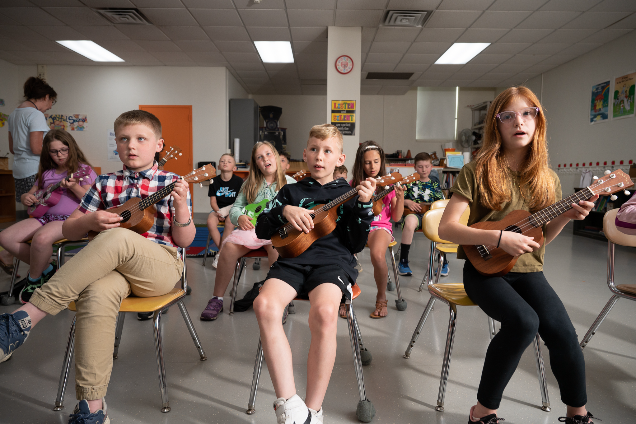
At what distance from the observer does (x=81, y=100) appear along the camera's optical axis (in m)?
6.49

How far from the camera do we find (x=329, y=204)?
1.39 m

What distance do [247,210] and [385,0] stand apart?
308 cm

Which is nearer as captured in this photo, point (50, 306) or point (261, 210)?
point (50, 306)

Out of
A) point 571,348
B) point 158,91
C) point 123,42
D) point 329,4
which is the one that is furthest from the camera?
point 158,91

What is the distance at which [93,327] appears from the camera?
1081 mm

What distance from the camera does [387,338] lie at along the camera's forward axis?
1819 mm

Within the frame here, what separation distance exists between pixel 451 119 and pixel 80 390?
859 cm

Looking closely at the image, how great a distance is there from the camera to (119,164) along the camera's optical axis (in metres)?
6.67

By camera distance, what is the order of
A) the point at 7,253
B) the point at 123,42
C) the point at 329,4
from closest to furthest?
the point at 7,253 < the point at 329,4 < the point at 123,42

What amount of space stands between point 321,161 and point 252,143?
5554 millimetres

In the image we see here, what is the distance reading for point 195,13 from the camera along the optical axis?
14.3 ft

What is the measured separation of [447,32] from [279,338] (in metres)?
5.00

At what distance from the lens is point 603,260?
12.0 ft

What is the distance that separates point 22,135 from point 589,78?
706 cm

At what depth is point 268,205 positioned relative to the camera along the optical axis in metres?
1.65

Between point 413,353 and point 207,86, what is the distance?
6.10 meters

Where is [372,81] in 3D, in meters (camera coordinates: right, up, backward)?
(1.09, 2.59, -7.39)

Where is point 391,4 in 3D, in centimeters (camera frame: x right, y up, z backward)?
(81, 229, -411)

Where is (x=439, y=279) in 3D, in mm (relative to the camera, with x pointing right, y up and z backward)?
(926, -515, -2828)

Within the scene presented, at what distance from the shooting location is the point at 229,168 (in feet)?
11.5

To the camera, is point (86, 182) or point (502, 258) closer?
point (502, 258)

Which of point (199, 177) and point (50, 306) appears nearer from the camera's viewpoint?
point (50, 306)
